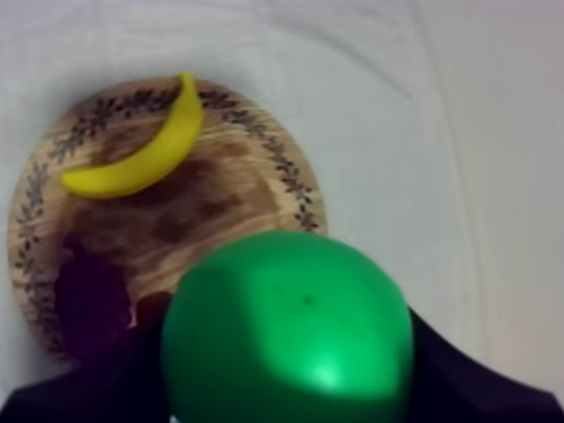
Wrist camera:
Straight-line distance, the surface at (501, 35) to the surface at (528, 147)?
About 0.132 m
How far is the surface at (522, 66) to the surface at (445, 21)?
About 0.118 m
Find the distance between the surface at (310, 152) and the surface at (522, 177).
About 0.252 m
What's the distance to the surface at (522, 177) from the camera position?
About 0.454 m
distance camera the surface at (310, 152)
About 0.443 m
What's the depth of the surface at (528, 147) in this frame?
About 0.437 m
